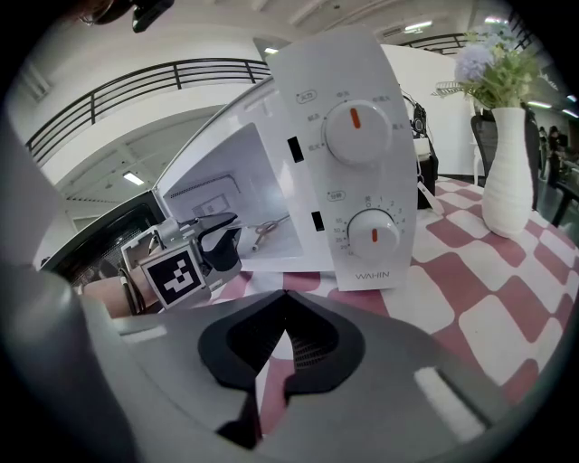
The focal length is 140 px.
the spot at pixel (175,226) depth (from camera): 15 cm
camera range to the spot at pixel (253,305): 8 cm
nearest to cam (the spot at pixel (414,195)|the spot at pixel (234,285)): the spot at pixel (414,195)
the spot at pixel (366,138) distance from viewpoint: 6 cm
